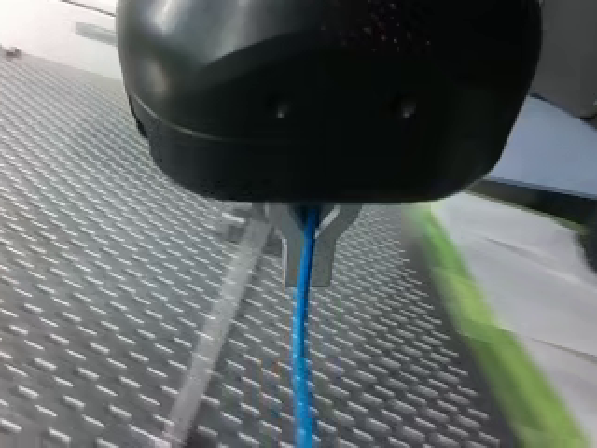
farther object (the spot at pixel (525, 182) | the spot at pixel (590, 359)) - the spot at pixel (525, 182)
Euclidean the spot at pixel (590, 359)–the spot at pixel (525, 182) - 492mm
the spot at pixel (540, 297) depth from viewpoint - 562mm
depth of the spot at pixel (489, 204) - 838mm
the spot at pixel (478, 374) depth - 379mm
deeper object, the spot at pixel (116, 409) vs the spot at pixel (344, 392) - the spot at pixel (344, 392)
